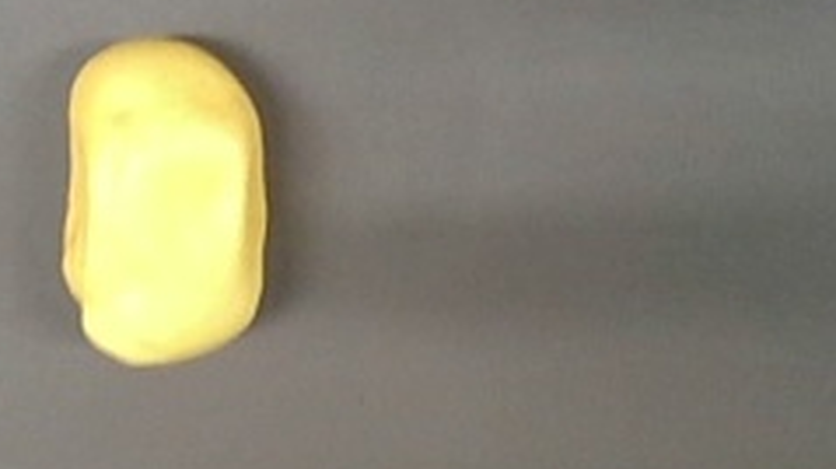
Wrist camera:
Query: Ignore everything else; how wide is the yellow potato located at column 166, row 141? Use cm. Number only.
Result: 5.0
